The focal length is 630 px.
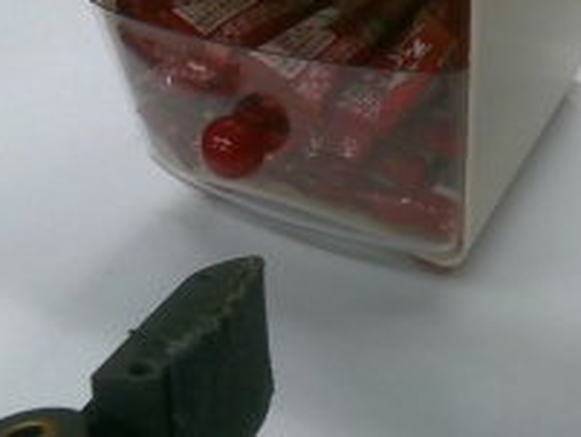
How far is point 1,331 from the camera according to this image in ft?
0.726

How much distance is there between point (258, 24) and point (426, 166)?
7.9cm

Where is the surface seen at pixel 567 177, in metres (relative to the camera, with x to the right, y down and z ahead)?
(0.109, -0.016, 0.234)

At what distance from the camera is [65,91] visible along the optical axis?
13.41 inches

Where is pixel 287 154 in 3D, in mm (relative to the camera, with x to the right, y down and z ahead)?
(0, -19, 193)

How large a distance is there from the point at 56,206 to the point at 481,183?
171mm

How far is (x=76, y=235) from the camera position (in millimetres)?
253

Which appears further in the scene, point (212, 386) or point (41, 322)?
point (41, 322)

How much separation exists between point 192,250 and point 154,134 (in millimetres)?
42

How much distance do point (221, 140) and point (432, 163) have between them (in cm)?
5.7

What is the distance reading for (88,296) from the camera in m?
0.227

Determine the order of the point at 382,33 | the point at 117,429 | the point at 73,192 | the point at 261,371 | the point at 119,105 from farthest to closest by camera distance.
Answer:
the point at 119,105
the point at 73,192
the point at 382,33
the point at 261,371
the point at 117,429

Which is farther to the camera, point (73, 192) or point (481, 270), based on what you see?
point (73, 192)

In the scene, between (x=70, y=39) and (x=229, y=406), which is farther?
(x=70, y=39)

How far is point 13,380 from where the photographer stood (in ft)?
0.670

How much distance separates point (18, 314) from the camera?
226 mm

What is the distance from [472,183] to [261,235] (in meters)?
0.091

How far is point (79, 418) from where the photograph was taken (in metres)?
0.070

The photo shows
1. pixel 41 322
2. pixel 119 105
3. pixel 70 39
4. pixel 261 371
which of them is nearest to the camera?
pixel 261 371

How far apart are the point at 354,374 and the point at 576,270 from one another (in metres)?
0.084

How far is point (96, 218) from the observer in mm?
259

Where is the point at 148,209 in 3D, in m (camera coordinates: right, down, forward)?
(-0.053, -0.003, 0.257)

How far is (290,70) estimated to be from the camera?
0.178 meters
